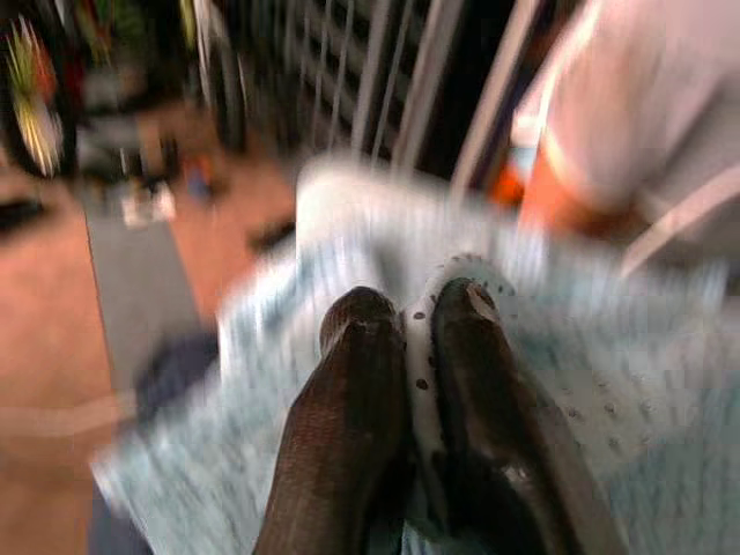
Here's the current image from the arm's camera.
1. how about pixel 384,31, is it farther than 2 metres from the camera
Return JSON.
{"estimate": false}
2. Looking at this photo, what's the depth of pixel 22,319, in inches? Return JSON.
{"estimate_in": 36.3}
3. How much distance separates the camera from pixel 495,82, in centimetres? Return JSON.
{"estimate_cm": 94.6}
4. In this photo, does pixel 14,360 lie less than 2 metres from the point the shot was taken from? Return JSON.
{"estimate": true}
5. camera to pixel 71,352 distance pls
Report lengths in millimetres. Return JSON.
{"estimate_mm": 890}
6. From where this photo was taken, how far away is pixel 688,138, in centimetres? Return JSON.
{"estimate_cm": 49.9}
